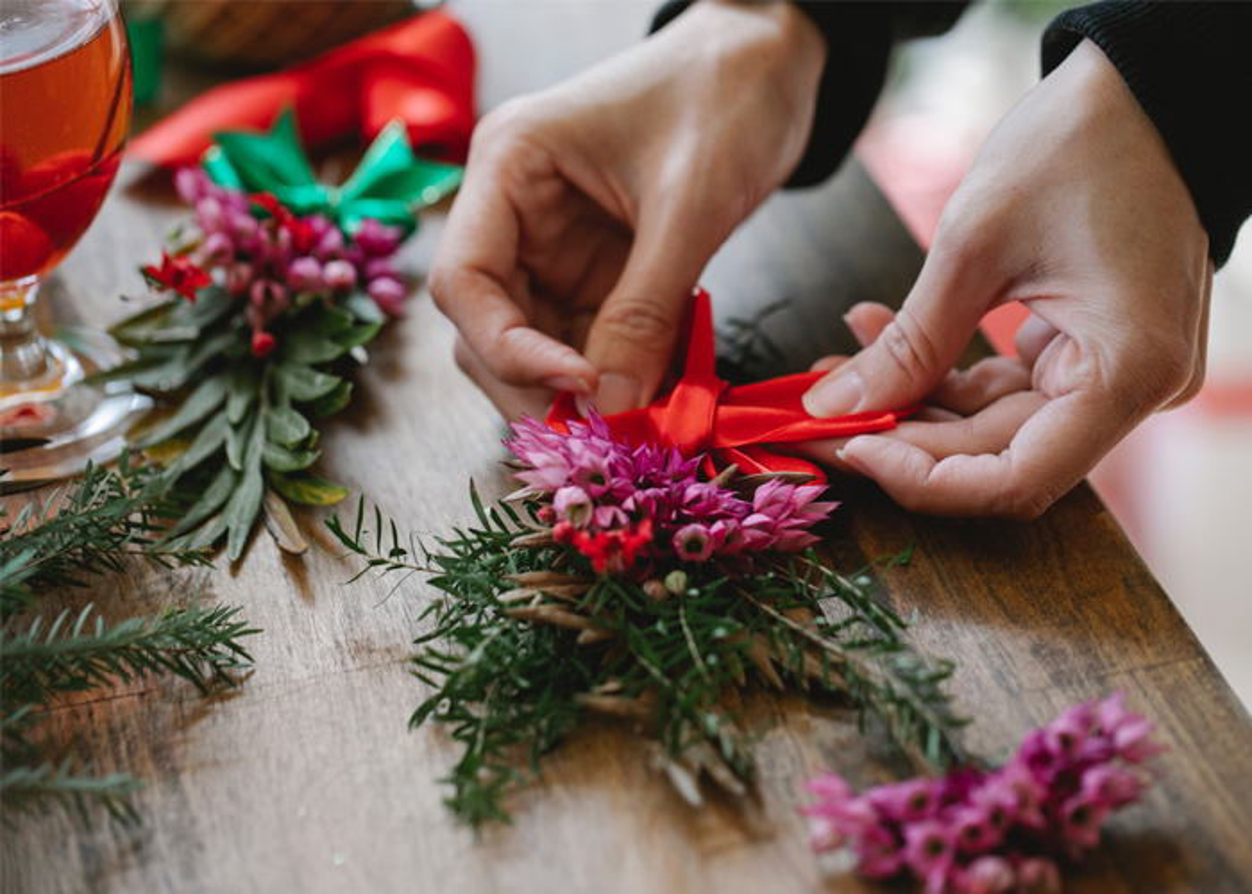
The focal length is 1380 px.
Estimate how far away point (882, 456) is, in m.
0.382
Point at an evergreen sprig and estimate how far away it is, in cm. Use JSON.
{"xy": [639, 655], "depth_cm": 33.3}
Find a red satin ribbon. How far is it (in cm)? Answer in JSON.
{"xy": [728, 413], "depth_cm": 39.1}
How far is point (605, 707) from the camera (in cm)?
33.1
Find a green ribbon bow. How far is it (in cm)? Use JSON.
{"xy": [347, 202], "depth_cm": 50.2}
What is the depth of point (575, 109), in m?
0.456
